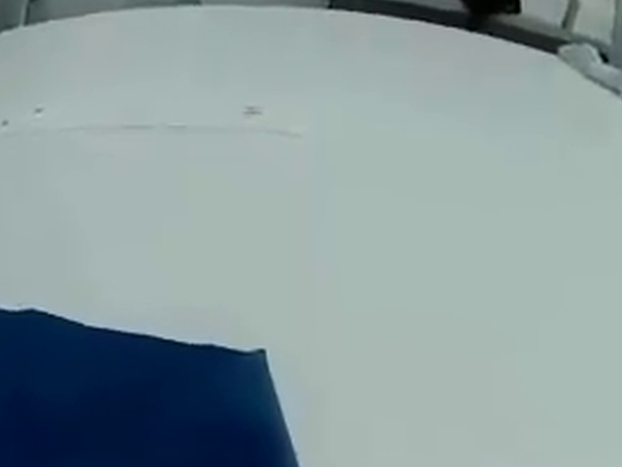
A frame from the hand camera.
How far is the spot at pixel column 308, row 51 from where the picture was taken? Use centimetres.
55.4

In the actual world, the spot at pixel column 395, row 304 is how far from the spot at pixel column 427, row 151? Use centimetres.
16.8

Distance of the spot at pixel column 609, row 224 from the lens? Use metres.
0.289

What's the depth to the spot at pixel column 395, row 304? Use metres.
0.204

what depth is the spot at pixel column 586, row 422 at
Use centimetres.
15.7

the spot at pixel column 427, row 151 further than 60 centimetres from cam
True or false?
False

